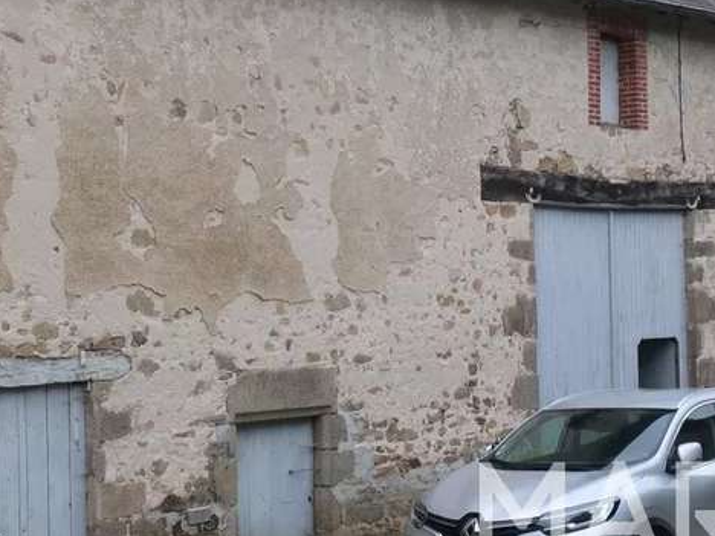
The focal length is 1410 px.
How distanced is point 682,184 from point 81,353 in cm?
767

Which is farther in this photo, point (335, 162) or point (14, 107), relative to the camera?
point (335, 162)

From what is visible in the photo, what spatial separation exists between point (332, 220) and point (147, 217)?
1899 millimetres

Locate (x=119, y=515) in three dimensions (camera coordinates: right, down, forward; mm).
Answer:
(-1718, 1792, 10067)

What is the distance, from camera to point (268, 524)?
11250 mm

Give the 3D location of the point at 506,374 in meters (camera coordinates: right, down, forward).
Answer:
(1.35, 0.98, 13.18)

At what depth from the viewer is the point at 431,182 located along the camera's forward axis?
492 inches

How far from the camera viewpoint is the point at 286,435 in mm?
11422

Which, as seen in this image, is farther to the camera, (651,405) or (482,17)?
(482,17)

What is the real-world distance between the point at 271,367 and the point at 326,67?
2540 millimetres

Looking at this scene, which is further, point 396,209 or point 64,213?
point 396,209

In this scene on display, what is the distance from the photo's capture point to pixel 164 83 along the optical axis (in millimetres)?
10473

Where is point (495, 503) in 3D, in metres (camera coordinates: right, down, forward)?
(0.88, 1.52, 9.27)

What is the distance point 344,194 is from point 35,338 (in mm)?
3256

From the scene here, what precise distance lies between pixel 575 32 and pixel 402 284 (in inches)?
136

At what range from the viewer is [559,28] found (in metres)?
13.8

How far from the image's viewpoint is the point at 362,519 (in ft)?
38.9

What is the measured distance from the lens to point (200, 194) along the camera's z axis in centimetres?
1068

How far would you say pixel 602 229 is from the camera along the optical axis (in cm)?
1436

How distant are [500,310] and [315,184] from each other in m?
2.51

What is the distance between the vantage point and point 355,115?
11.9 m
